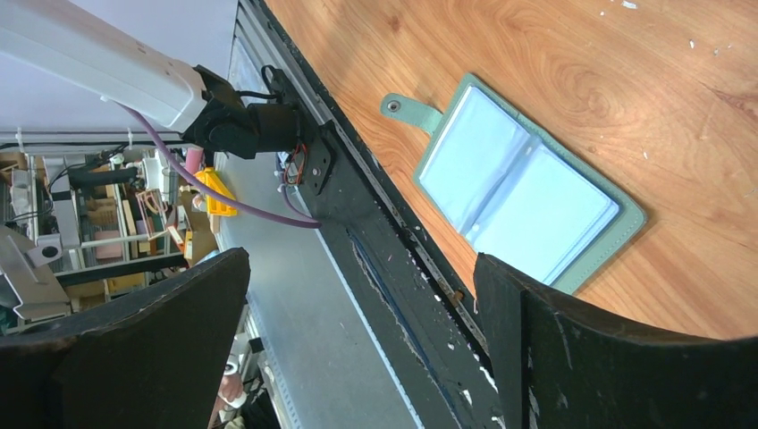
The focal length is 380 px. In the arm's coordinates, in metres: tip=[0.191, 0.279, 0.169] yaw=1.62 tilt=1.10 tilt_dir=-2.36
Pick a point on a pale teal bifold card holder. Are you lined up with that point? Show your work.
Pale teal bifold card holder: at (541, 214)
Going straight down, the gripper lands at: (558, 218)
Error right in the picture ≈ -0.012 m
Error up in the picture ≈ 0.002 m
Picture right, in the arm's axes = (cos(yaw), sin(yaw)) = (cos(1.62), sin(1.62)) = (-0.049, 0.999)
Picture up, in the arm's axes = (-sin(yaw), cos(yaw)) = (-0.999, -0.049)
Move = error right · picture right + error up · picture up = -0.012 · (-0.049, 0.999) + 0.002 · (-0.999, -0.049) = (-0.001, -0.012) m
Goal = tip + move = (0.191, 0.279) + (-0.001, -0.012) = (0.190, 0.267) m
Length of the move = √((-0.001)² + (-0.012)²) = 0.012 m
Lined up (within 0.02 m)? 0.012 < 0.02, so yes
